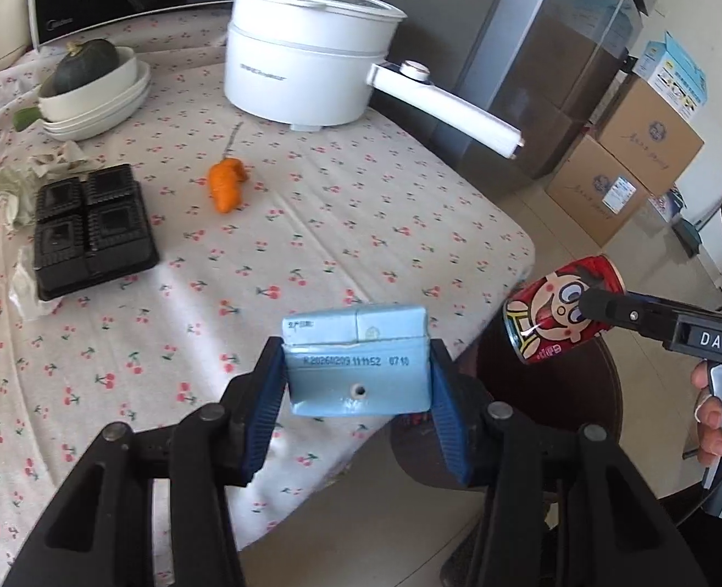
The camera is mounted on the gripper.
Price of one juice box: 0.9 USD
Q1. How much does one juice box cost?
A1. 0.9 USD

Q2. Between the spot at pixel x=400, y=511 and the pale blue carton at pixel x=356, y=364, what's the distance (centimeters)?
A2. 49.9 cm

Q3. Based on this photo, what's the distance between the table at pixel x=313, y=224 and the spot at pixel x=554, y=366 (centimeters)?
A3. 40.2 cm

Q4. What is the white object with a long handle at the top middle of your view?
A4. It is a white electric cooking pot.

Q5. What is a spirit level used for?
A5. A spirit level is used to check whether a surface is perfectly horizontal or vertical.

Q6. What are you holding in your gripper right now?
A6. A light blue drink carton.

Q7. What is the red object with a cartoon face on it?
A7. It is a drink can.

